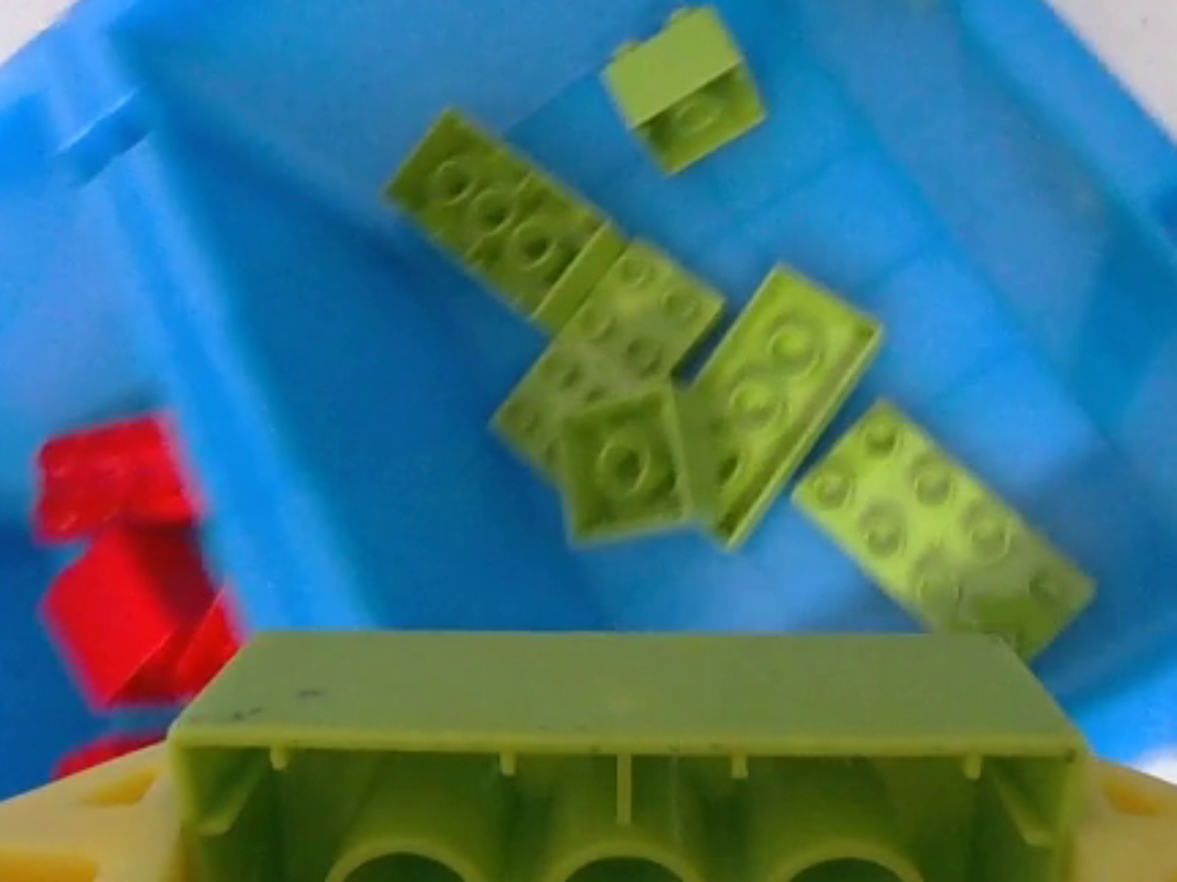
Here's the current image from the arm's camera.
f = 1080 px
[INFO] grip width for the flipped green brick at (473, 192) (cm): 3.1
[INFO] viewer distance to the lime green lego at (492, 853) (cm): 8.2
